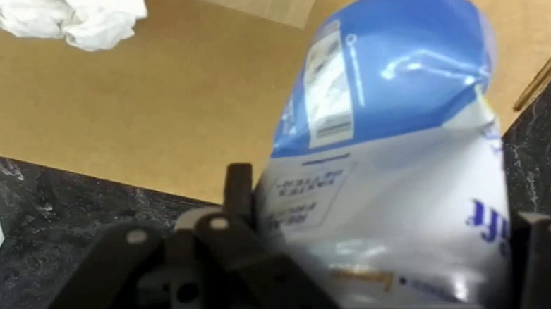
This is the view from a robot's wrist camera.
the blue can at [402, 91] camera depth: 144 mm.
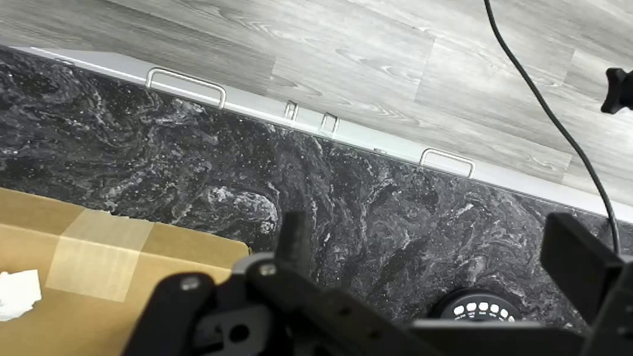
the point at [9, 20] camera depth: 1224 mm.
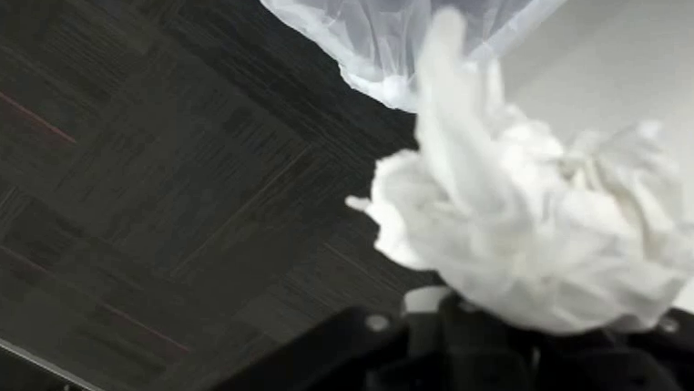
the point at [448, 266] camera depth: 122 mm.
